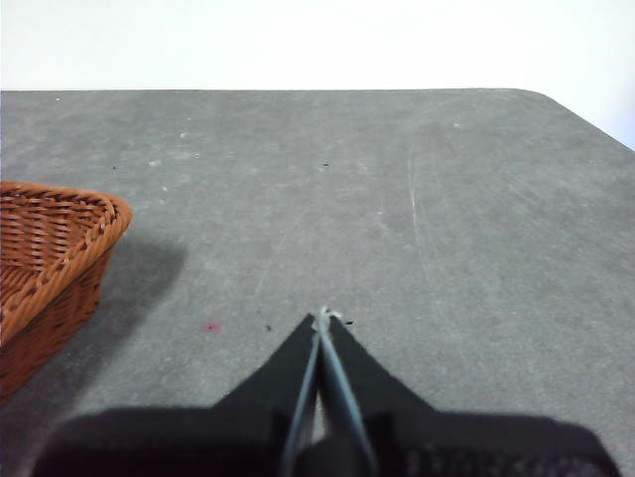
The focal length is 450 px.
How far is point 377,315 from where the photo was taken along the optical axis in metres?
0.30

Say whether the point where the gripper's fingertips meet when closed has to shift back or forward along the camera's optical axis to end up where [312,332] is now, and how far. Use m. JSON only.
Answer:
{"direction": "back", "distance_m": 0.022}

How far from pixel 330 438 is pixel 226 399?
0.03 meters

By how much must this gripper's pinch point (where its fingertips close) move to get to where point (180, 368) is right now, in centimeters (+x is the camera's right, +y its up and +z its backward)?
(-8.5, -5.1, -12.8)

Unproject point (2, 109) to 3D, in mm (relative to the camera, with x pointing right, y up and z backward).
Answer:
(-434, 171, -602)

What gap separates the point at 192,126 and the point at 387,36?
316mm

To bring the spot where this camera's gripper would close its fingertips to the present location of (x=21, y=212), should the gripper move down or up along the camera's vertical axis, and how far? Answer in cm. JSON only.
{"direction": "up", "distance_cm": 4.2}

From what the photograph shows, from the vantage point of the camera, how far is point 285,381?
3.46 inches

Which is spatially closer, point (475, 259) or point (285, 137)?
point (475, 259)

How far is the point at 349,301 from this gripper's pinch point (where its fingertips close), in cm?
18.0

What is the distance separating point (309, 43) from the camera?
0.66 m

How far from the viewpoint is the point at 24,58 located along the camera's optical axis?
645mm

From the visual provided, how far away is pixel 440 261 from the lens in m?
0.35

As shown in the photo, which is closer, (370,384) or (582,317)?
(370,384)

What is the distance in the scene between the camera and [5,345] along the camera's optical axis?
0.21 m

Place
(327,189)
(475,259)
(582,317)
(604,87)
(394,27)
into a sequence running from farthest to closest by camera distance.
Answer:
1. (604,87)
2. (394,27)
3. (327,189)
4. (475,259)
5. (582,317)

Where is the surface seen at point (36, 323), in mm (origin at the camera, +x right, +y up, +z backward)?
(-152, -45, -235)

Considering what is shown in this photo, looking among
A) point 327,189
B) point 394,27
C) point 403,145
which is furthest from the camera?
point 394,27

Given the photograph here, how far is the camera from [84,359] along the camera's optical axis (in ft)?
0.87

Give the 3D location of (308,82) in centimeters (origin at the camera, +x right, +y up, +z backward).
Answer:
(-2.7, 23.9, -69.4)

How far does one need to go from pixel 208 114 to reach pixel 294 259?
13.46 inches

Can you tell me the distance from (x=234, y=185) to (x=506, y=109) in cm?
43.8

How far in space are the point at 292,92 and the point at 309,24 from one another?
100 mm

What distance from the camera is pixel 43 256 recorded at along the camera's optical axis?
11.99 inches

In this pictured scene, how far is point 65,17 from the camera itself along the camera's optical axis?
61.9 cm

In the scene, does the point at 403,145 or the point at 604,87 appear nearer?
the point at 403,145

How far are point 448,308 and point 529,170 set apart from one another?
255 mm
